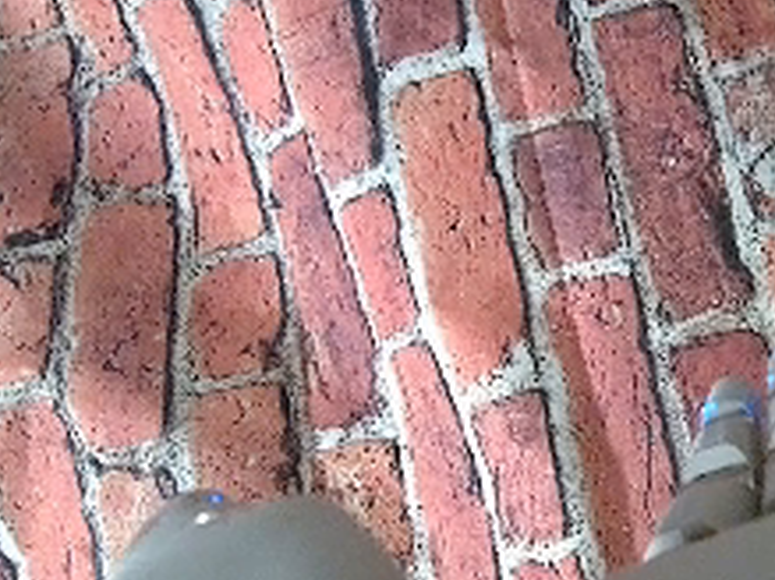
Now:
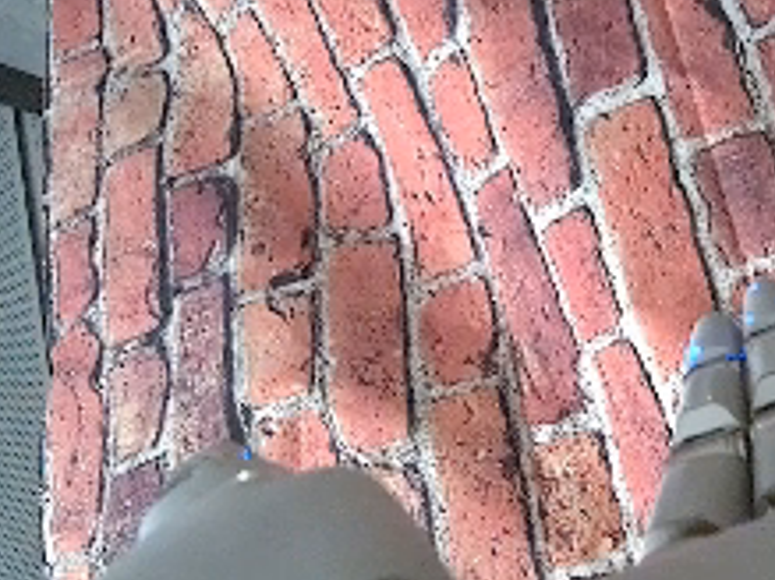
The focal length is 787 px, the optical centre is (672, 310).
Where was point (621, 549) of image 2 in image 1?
[412, 570]
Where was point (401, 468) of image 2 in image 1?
[151, 473]
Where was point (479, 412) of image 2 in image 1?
[253, 411]
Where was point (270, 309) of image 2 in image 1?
[2, 274]
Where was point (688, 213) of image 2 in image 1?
[502, 206]
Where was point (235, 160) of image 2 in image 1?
out of view
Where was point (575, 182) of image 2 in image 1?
[376, 157]
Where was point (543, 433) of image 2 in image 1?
[330, 438]
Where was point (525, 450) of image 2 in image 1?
[306, 458]
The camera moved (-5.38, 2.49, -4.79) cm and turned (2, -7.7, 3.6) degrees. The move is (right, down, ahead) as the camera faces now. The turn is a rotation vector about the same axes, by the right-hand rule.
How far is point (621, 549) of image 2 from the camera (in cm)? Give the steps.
Match in image 1: (412, 570)
Lens distortion: small, but non-square pixels can throw off triangulation
Depth ≈ 57.4 cm
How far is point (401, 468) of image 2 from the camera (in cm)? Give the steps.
Match in image 1: (151, 473)
Lens distortion: small, but non-square pixels can throw off triangulation
Depth ≈ 59.0 cm
